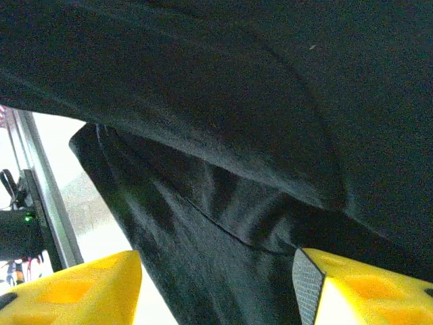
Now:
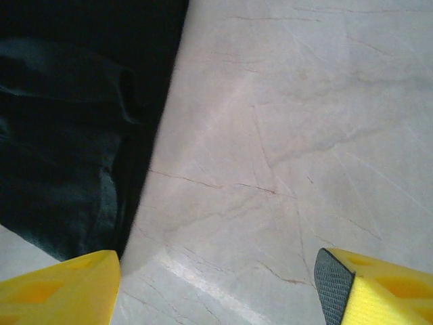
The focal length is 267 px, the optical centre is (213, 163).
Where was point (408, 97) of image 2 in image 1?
out of view
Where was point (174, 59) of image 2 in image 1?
out of view
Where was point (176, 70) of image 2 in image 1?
out of view
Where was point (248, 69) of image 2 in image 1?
out of view
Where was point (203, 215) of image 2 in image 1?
out of view
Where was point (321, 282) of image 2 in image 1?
on the gripper
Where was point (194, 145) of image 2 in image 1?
out of view
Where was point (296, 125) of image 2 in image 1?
out of view
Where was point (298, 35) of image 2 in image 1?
out of view
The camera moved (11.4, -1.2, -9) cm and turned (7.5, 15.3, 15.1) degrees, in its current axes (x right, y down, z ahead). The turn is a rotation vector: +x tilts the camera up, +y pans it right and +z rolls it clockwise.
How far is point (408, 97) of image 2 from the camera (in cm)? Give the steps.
Match in image 1: out of view, so can't triangulate
Estimated depth ≈ 14.0 cm
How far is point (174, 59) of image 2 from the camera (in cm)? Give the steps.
Match in image 1: out of view, so can't triangulate
Estimated depth ≈ 20.6 cm
